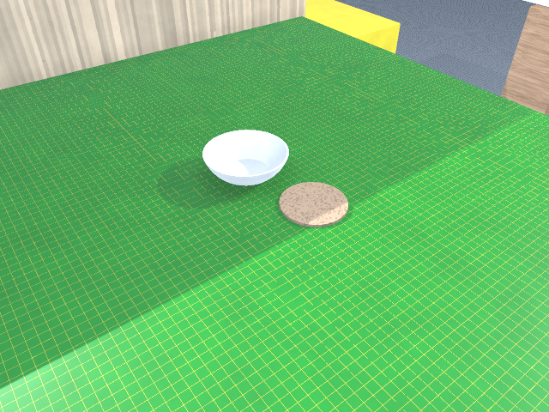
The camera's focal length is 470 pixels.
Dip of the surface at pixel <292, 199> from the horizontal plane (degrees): 0
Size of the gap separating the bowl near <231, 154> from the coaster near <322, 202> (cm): 3
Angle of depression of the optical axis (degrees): 39
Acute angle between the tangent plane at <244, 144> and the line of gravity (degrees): 37
